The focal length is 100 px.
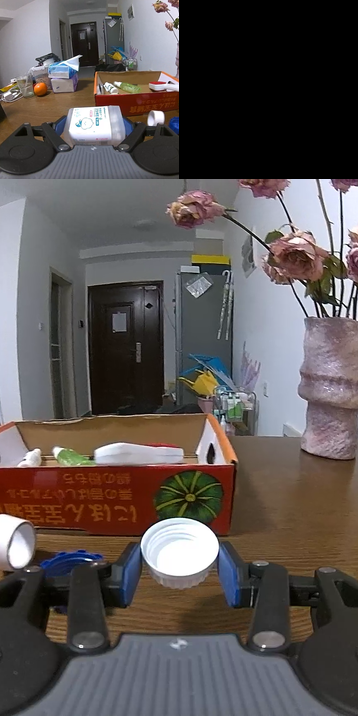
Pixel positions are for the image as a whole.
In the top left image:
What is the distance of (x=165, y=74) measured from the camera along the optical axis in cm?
37.7

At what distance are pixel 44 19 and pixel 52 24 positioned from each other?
314 millimetres

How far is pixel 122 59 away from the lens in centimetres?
209.8

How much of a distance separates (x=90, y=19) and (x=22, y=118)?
15.709 feet

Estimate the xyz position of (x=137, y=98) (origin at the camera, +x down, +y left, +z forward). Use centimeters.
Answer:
(2.2, -11.7, 22.9)

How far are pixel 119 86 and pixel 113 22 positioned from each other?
284.3cm

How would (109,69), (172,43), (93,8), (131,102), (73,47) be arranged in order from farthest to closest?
(73,47)
(93,8)
(109,69)
(172,43)
(131,102)

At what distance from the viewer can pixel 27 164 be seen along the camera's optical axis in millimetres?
37

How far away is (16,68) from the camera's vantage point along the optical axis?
2.603 meters

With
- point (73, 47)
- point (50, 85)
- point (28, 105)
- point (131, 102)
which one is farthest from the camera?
point (73, 47)

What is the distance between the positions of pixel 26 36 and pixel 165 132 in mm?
3250

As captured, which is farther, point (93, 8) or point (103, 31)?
point (93, 8)

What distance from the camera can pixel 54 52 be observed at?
2.660 metres

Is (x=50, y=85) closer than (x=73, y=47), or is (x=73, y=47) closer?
(x=50, y=85)

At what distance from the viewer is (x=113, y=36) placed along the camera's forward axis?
2.633 m

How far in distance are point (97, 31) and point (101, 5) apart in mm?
1234

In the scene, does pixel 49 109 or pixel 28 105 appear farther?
pixel 28 105

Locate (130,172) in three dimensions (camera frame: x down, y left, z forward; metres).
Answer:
(0.040, -0.020, 0.035)

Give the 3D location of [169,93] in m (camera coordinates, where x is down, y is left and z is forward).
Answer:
(0.010, -0.216, 0.216)

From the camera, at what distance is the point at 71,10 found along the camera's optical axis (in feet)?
11.327

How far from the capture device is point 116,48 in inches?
98.32

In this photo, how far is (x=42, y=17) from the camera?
2.056 meters

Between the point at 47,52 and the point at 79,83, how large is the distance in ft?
7.825
